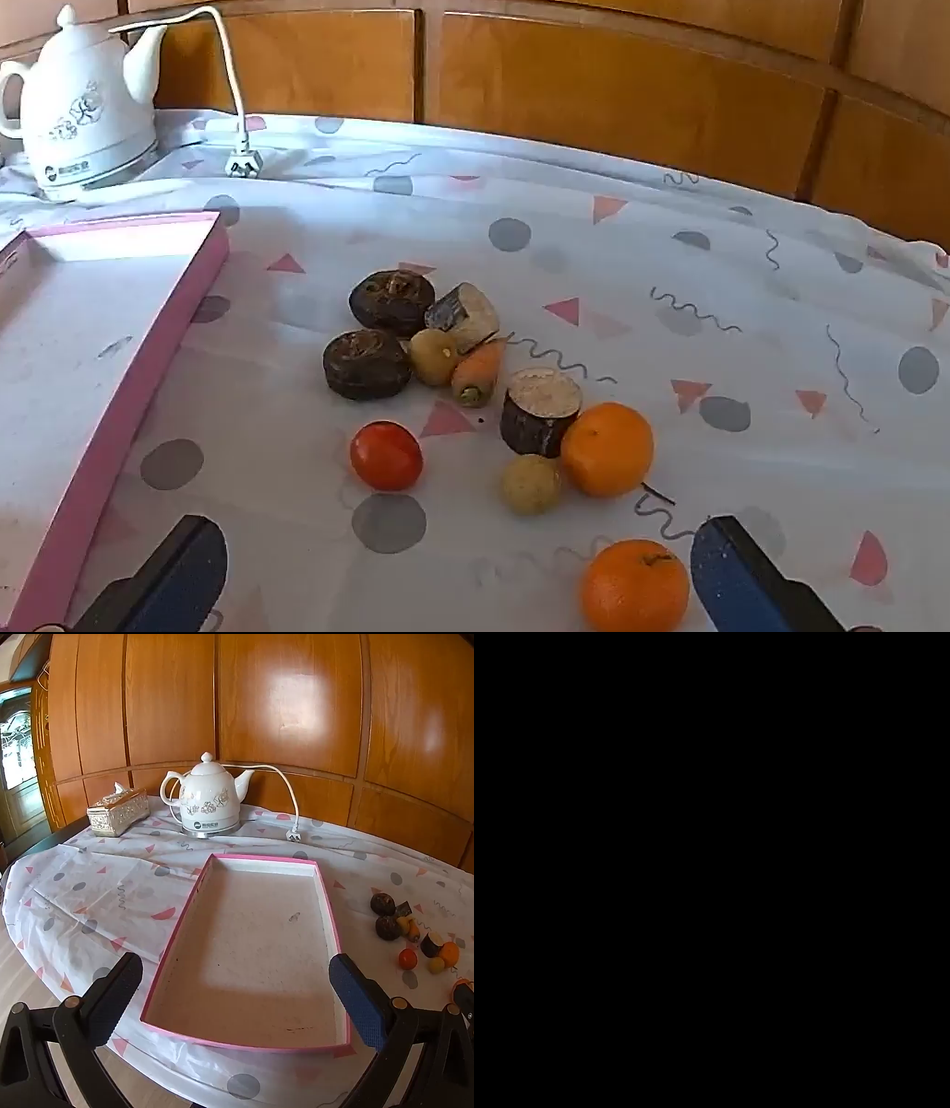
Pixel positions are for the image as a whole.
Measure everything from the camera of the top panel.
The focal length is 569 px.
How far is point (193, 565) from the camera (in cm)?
9.1
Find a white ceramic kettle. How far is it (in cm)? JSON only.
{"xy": [88, 119], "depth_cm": 43.7}
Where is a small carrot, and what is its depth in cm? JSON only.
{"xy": [477, 370], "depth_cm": 28.3}
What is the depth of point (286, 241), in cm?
39.4
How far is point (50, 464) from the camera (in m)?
0.222
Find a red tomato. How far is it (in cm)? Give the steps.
Pixel: (385, 455)
Edge pixels: (373, 422), (396, 491)
Size in the image = sqrt((396 - 373)^2 + (491 - 422)^2) = 73 px
Real size: about 3.1 cm
Distance = focal length * real size / size in the image = 569 * 3.1 / 73 = 24.2 cm
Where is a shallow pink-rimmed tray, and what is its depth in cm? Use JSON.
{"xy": [175, 308], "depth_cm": 29.0}
